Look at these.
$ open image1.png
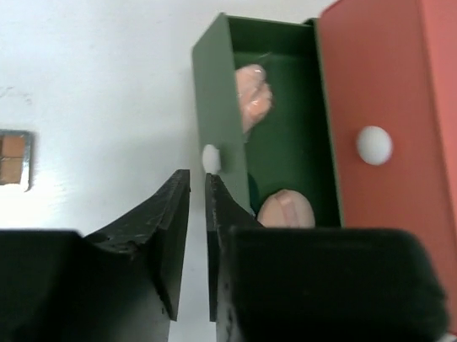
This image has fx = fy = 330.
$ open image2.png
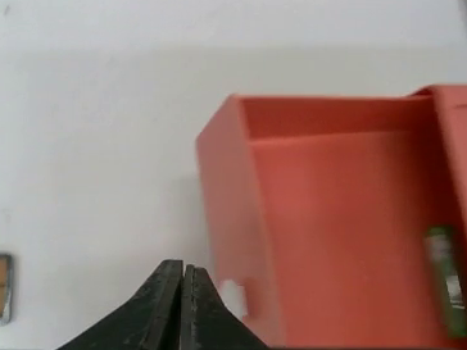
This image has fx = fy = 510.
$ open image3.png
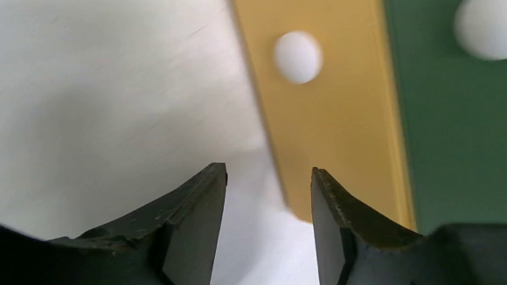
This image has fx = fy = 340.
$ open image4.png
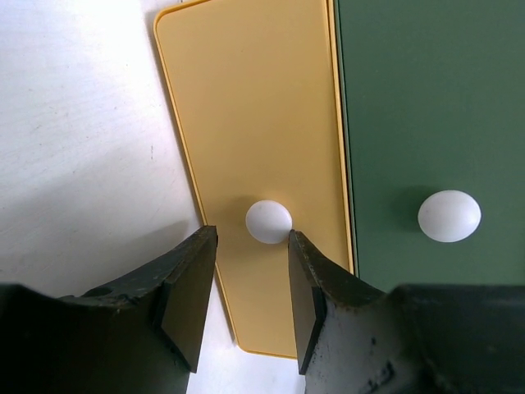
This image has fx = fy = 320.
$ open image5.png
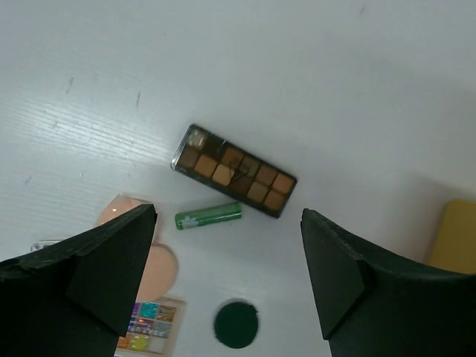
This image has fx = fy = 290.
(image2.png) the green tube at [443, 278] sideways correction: 14.8cm to the right.
